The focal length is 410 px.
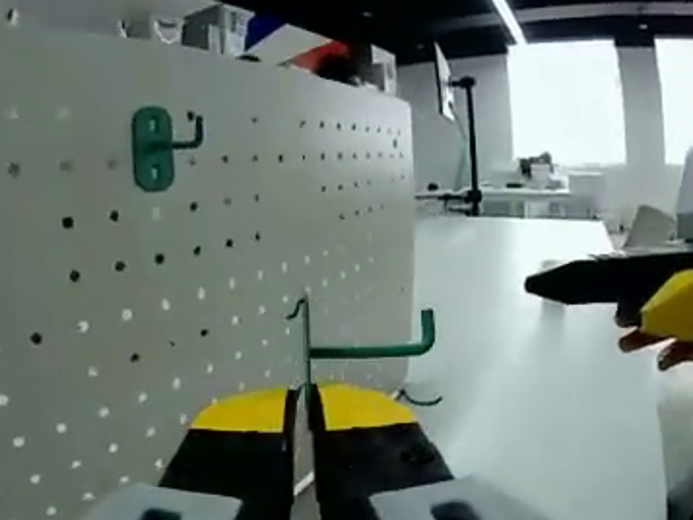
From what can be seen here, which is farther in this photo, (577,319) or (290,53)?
(290,53)

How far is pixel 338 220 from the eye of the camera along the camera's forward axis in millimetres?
350

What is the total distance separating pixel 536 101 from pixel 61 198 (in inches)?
229.30

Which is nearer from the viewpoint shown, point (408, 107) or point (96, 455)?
point (96, 455)

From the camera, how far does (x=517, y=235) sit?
148.5cm

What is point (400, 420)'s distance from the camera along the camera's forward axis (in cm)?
8.7

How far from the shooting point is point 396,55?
5.03m

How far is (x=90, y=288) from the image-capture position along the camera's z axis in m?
0.17

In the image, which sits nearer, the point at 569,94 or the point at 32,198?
the point at 32,198

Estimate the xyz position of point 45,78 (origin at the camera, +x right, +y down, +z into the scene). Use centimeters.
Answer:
(-13.1, -7.5, 13.1)

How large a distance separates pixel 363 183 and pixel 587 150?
5585 millimetres

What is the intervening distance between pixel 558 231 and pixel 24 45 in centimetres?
172.4

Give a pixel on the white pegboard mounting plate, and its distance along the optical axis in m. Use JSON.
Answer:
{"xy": [18, 303], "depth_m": 0.138}

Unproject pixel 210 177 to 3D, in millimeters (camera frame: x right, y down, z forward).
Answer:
(-79, -47, 225)

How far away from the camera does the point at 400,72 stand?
5051mm

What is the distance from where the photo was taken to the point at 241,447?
7.8 centimetres

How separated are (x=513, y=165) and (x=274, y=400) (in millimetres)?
4399

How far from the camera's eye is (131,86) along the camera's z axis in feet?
0.56
